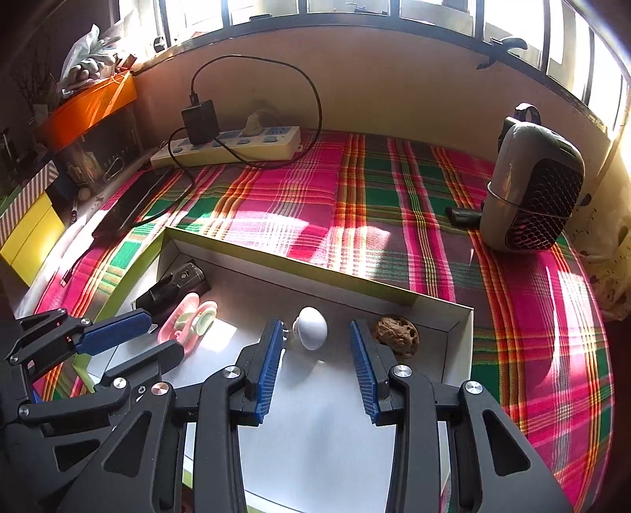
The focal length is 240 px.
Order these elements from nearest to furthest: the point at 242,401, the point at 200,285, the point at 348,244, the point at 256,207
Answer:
the point at 242,401 < the point at 200,285 < the point at 348,244 < the point at 256,207

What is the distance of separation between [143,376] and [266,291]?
0.352 ft

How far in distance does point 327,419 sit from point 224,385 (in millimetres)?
82

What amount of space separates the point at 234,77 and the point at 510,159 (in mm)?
429

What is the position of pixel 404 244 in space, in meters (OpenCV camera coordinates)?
(0.080, -0.018, 0.206)

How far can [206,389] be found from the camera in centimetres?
6.7

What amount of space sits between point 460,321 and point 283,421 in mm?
126

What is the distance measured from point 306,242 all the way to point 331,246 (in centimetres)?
2.2

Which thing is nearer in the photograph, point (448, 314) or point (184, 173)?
point (448, 314)

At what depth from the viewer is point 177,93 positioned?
1.123ft

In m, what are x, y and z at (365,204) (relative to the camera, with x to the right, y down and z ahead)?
(0.054, -0.063, 0.243)

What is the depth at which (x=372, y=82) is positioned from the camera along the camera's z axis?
29.6 centimetres

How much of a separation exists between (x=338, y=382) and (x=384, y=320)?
48mm

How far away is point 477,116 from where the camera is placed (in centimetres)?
28.0

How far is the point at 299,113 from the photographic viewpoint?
0.36m

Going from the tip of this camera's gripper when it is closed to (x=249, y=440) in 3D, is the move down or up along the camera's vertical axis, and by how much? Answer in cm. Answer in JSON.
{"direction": "down", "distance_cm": 6.9}

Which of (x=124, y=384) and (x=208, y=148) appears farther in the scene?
(x=208, y=148)

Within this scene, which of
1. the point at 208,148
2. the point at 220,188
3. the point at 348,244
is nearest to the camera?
the point at 348,244

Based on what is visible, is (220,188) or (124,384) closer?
(124,384)

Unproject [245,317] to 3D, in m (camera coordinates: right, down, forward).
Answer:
(-0.048, 0.038, 0.165)

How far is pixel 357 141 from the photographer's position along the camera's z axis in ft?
1.14

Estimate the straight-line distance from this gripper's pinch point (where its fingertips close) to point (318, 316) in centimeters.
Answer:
1.4

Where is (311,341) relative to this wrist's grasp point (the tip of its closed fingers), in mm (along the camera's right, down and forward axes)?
(-2, 9, 9)

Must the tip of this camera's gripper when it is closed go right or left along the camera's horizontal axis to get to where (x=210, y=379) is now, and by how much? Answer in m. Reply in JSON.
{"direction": "left", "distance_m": 0.037}

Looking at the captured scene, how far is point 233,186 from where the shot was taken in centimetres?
27.4

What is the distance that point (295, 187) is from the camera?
0.26 meters

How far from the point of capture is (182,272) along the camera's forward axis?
0.17 meters
